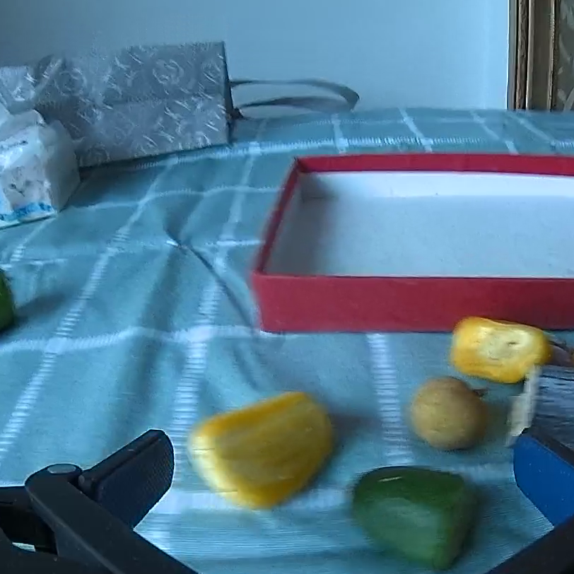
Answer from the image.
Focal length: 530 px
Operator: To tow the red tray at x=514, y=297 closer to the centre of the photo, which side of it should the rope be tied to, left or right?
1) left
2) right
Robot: 1
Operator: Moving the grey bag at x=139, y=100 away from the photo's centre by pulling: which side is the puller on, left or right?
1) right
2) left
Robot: 2
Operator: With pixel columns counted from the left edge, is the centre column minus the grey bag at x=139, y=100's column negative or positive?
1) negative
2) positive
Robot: 2
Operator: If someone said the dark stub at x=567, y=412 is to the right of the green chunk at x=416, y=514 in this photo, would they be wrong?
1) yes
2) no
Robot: 2
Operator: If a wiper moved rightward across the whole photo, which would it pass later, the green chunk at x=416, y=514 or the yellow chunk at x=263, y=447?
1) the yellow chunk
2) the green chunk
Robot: 2
